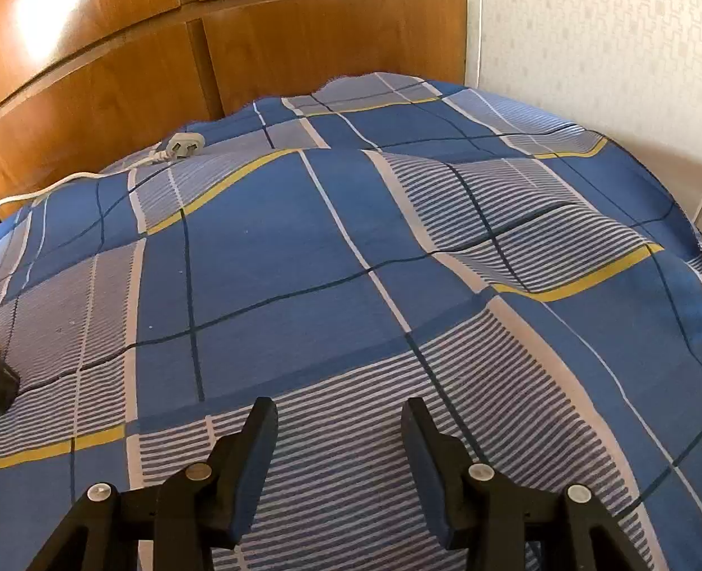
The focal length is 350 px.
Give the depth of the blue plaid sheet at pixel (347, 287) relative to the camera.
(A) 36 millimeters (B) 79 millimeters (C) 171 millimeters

C

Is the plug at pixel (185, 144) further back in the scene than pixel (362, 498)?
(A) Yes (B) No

A

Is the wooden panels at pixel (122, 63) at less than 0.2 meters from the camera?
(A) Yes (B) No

B

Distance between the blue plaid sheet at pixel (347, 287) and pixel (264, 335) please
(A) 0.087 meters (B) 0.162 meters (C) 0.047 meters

C

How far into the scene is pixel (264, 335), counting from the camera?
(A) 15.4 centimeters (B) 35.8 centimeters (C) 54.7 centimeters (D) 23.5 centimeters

A

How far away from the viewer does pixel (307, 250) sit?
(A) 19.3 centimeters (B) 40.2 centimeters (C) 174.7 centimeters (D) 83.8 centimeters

A

